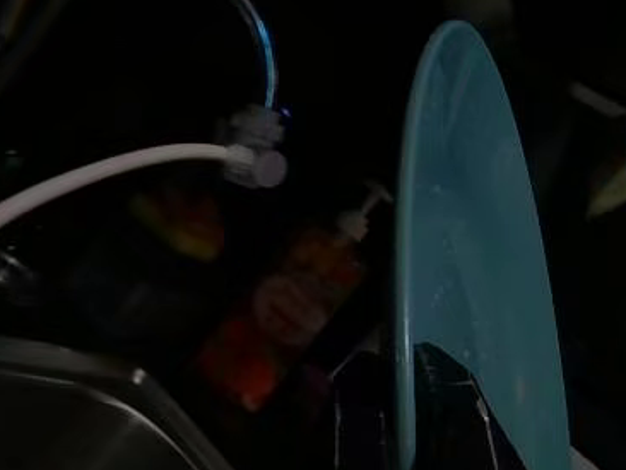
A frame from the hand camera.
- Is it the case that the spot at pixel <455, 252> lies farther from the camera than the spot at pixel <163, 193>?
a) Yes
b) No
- b
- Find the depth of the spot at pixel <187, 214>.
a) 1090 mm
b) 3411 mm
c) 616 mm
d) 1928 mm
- c
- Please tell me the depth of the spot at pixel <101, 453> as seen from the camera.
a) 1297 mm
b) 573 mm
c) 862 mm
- b
